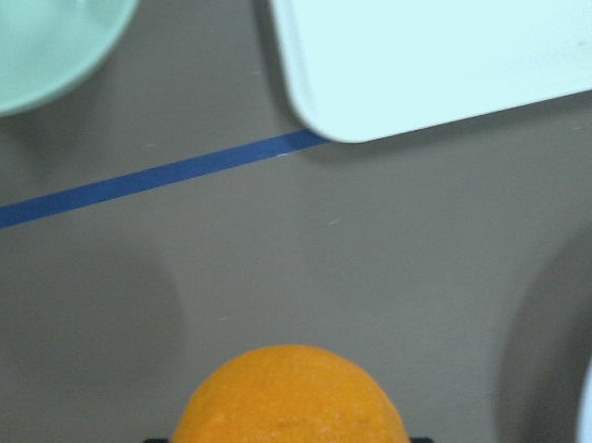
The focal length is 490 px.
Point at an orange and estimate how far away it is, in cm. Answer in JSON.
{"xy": [287, 394], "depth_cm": 13.4}
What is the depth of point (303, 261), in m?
0.262
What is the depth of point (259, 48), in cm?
26.4
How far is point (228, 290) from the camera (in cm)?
25.4
